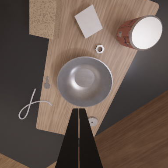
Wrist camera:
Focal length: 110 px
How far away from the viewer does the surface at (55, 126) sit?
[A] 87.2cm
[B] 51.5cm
[B] 51.5cm

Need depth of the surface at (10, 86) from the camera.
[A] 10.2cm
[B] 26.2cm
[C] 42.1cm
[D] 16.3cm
[C] 42.1cm

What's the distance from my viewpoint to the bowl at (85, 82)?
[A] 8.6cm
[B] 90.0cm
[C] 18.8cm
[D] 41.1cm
[D] 41.1cm

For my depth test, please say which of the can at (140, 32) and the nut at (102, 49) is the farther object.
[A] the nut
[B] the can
[A] the nut

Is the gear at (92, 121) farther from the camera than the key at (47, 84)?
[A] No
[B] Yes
[B] Yes

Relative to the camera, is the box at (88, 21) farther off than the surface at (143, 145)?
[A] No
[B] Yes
[A] No

